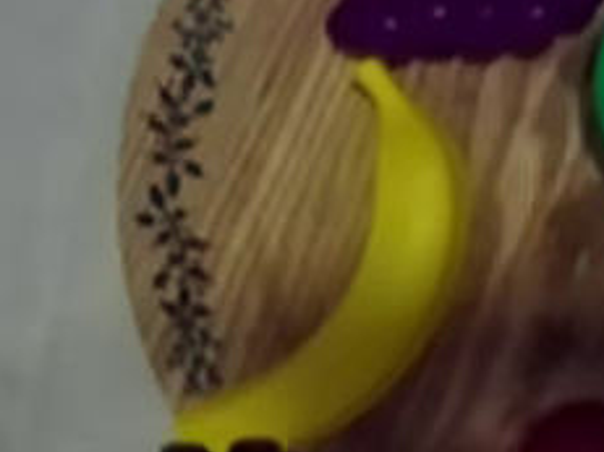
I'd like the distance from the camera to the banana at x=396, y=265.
0.340 m
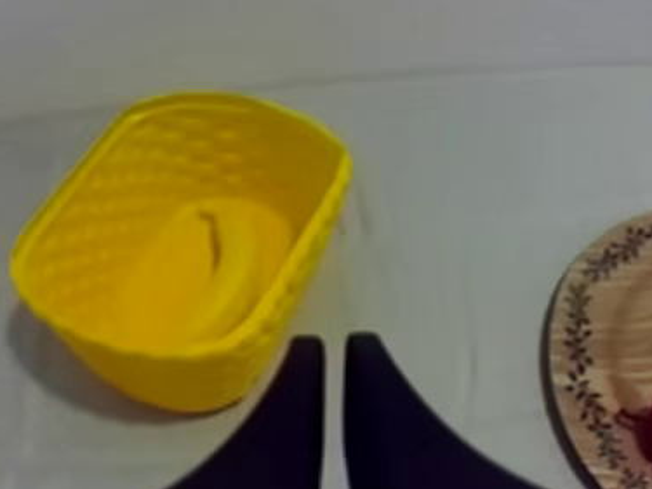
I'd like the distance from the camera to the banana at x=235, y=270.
0.539 m
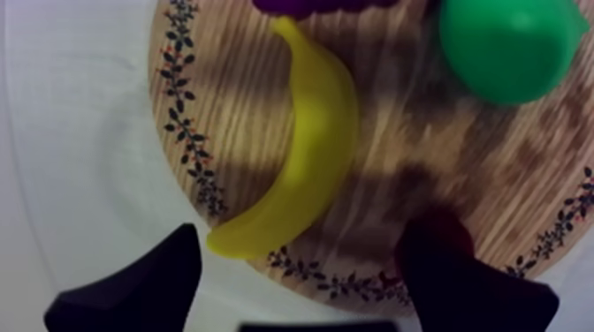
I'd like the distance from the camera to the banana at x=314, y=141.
0.176 m
